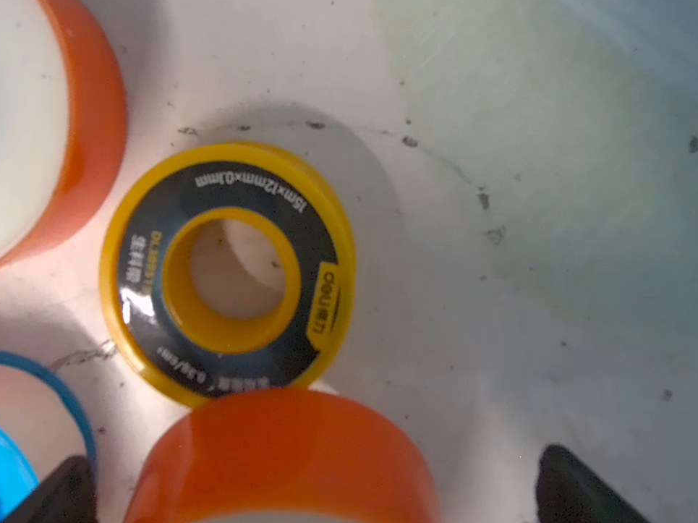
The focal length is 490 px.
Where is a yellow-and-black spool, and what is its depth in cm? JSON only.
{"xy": [202, 355], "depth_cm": 10.6}
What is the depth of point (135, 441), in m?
0.128
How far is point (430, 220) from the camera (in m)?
0.118
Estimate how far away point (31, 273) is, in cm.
12.7
